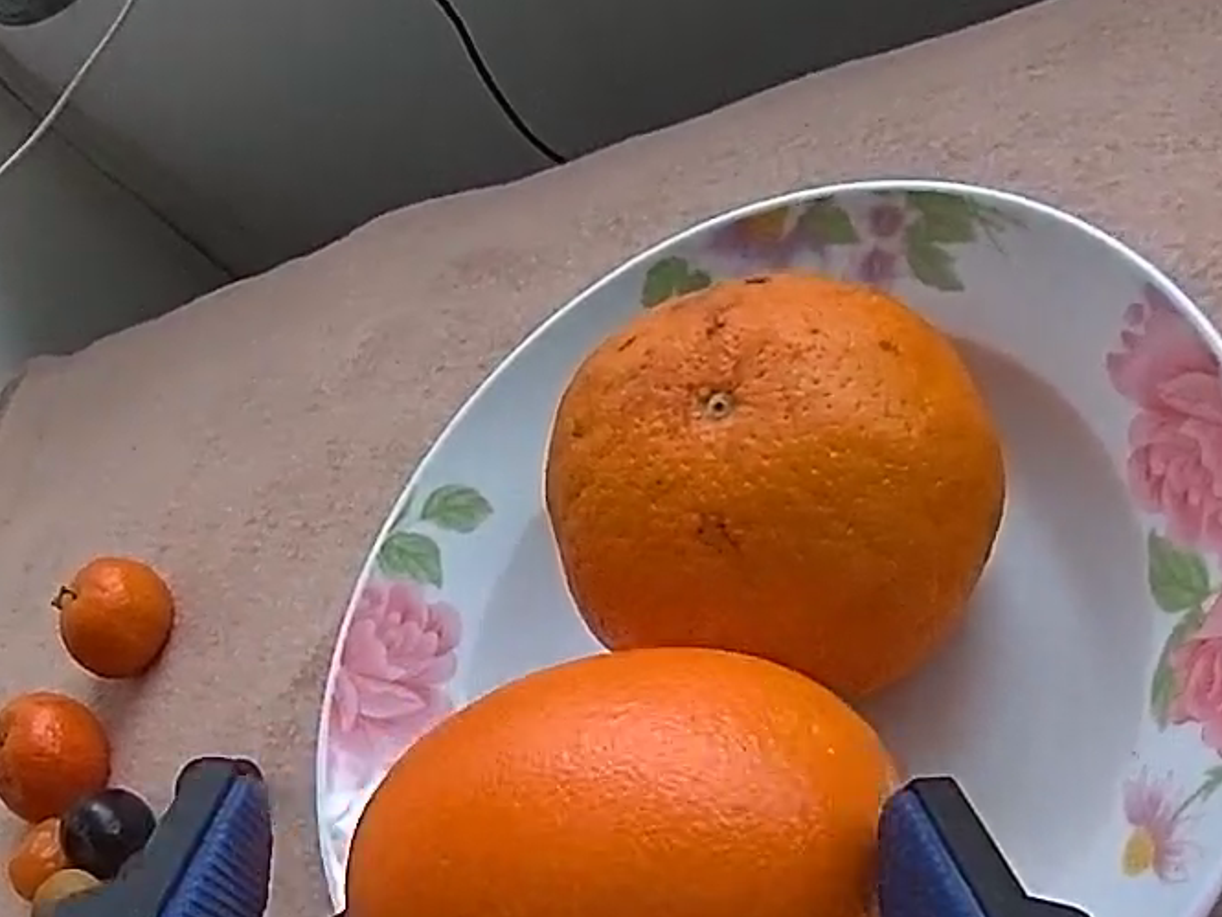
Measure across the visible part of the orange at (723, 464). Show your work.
Actual size ≈ 7.0 cm
Edge pixels: (554, 430), (999, 520)
Apparent size = √((999 - 554)² + (520 - 430)²) = 454 px
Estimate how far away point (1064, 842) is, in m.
0.14
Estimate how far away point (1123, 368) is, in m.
0.17
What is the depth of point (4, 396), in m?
0.53
